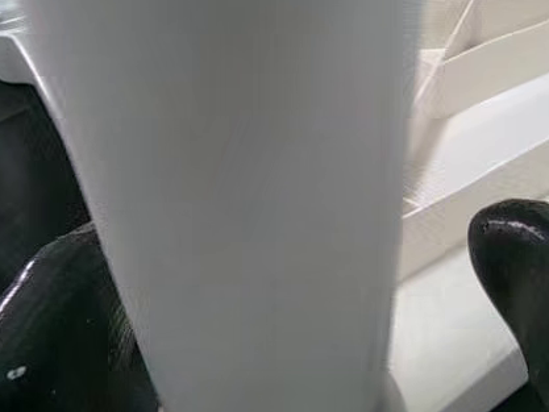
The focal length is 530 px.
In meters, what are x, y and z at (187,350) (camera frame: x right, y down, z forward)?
(-0.011, 0.018, 0.067)

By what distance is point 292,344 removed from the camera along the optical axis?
6.8cm

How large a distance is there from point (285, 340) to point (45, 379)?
2.8 cm

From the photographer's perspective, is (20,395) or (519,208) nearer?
(20,395)

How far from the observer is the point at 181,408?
3.06 inches

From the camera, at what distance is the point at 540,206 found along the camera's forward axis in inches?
3.47

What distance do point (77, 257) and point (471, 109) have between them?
9.42 inches

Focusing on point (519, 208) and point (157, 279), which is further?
point (519, 208)

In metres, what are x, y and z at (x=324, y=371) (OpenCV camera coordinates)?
(0.007, 0.022, 0.074)

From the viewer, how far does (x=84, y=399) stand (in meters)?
0.068

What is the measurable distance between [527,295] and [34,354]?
6.9 centimetres

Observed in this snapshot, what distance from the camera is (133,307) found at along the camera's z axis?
2.64 inches

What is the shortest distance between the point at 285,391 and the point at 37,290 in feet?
0.113

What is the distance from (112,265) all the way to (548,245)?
61mm

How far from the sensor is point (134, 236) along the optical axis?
57 mm

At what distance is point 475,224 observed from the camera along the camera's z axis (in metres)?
0.097

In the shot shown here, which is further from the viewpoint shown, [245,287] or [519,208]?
[519,208]

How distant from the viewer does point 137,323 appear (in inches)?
2.74

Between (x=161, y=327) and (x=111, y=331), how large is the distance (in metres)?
0.013

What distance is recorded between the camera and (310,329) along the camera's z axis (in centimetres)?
6.7

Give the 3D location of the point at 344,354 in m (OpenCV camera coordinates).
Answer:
(0.010, 0.021, 0.075)
